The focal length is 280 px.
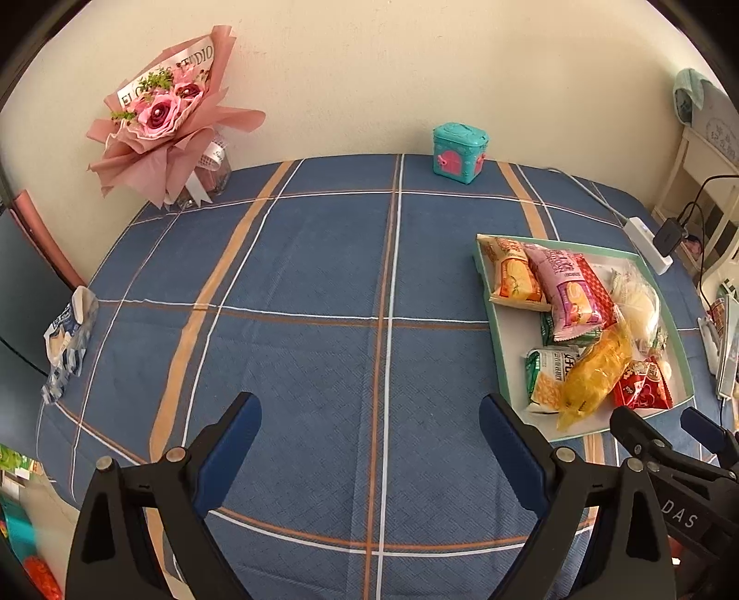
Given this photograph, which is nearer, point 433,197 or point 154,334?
point 154,334

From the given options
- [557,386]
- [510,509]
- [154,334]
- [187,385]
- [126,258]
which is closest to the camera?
[510,509]

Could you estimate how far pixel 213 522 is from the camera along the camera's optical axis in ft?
0.581

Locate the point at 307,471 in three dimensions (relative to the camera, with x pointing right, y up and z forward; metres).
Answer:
(-0.050, -0.128, 0.209)

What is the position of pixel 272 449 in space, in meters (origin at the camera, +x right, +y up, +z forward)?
(-0.083, -0.116, 0.219)

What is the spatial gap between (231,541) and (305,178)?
533mm

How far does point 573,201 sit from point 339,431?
21.00 inches

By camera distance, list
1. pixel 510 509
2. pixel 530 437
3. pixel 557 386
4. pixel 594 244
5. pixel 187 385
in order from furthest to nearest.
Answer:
pixel 594 244, pixel 187 385, pixel 557 386, pixel 510 509, pixel 530 437

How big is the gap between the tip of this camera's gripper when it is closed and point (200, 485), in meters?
0.087

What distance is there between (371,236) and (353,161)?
231 millimetres

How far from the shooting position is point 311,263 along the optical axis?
33.8 cm

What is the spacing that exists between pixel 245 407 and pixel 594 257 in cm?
43.4

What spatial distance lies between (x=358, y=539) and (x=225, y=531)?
0.388 ft

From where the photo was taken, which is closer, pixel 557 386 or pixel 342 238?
pixel 557 386

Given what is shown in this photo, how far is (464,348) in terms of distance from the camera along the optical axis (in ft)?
0.860

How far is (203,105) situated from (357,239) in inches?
12.89

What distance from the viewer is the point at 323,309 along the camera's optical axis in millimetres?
300

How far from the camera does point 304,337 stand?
28.3 centimetres

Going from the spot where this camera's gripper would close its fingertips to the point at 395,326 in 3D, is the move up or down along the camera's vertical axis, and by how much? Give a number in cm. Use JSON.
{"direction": "up", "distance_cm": 2.5}

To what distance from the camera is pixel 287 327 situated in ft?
0.953

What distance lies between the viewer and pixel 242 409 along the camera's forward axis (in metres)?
0.091

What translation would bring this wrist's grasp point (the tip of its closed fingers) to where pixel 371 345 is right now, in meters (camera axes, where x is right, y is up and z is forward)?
(0.004, 0.008, 0.142)

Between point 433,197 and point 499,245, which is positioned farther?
point 433,197

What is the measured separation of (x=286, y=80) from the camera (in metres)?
0.375

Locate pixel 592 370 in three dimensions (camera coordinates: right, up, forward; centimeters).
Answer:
(17.1, -4.0, 16.4)

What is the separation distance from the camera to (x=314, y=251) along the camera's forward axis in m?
0.349

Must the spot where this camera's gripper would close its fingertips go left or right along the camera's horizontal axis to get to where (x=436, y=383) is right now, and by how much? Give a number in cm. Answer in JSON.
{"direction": "right", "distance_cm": 6.1}
